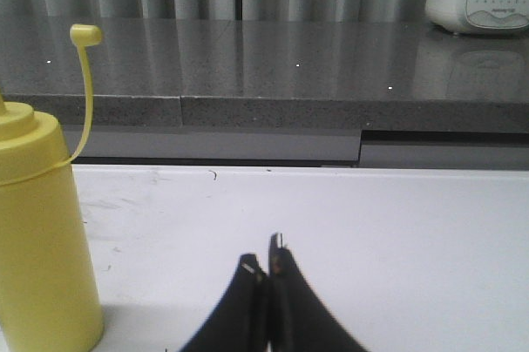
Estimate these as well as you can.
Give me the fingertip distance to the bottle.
7.2 inches
